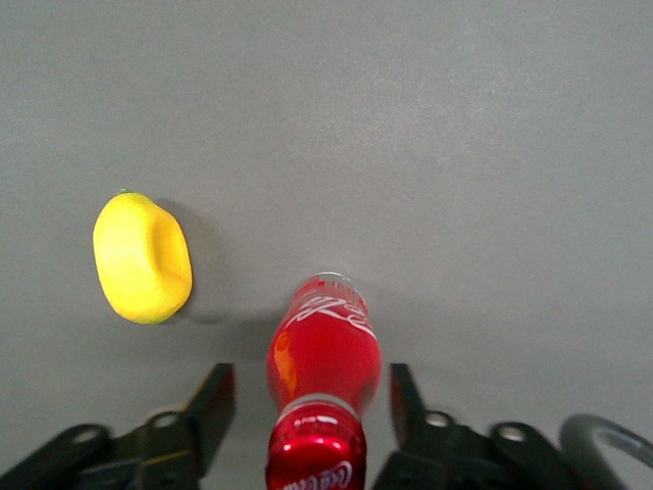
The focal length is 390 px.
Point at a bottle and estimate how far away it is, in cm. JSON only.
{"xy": [322, 354], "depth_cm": 13.2}
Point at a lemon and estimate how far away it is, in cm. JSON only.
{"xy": [139, 242], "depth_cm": 22.1}
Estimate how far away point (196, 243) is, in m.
0.270
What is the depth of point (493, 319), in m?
0.278
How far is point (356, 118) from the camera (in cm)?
26.6
